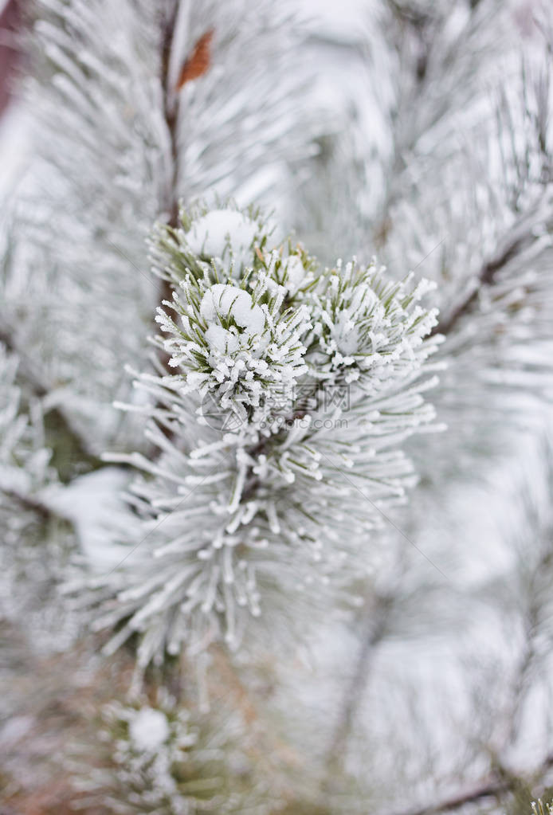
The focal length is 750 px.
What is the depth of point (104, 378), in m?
0.470
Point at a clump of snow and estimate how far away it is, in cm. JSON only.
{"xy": [225, 238], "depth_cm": 30.7}
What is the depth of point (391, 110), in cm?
50.3
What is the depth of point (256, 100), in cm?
41.6
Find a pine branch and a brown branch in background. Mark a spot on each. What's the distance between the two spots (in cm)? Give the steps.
Pine branch: at (481, 282), depth ≈ 40.0 cm
Brown branch in background: at (172, 114), depth ≈ 38.3 cm
Difference across the image ≈ 18.2 cm
Depth difference = 40.0 − 38.3 = 1.7 cm
Straight-line distance = √(difference across the image² + depth difference²) = √(18.2² + 1.7²) = 18.3 cm
